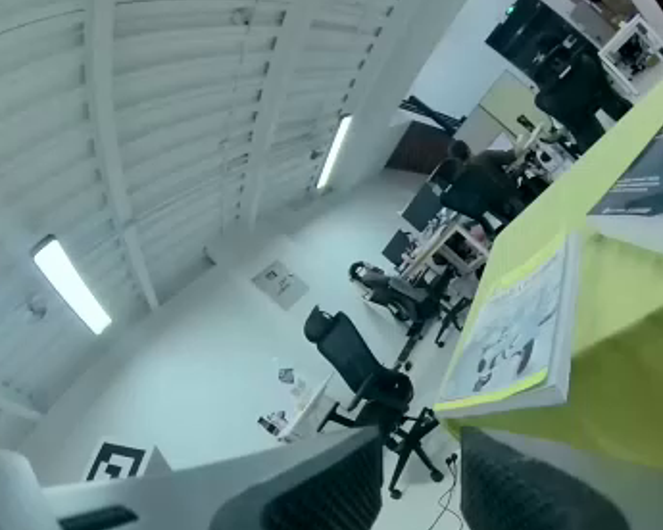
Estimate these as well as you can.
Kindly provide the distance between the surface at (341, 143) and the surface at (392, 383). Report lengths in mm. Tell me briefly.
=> The real-world distance between the surface at (341, 143) and the surface at (392, 383) is approximately 3227 mm.
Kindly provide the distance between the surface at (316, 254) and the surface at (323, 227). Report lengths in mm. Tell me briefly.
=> The real-world distance between the surface at (316, 254) and the surface at (323, 227) is approximately 531 mm.
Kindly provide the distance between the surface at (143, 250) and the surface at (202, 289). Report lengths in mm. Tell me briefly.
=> The real-world distance between the surface at (143, 250) and the surface at (202, 289) is approximately 898 mm.
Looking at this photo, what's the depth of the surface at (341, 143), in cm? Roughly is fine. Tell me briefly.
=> Relative to the camera, the surface at (341, 143) sits at a depth of 384 cm.
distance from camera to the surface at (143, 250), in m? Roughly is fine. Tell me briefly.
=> From where the picture was taken, the surface at (143, 250) is about 2.99 m away.
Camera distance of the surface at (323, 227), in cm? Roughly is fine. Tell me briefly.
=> The estimated depth of the surface at (323, 227) from the camera is 455 cm.
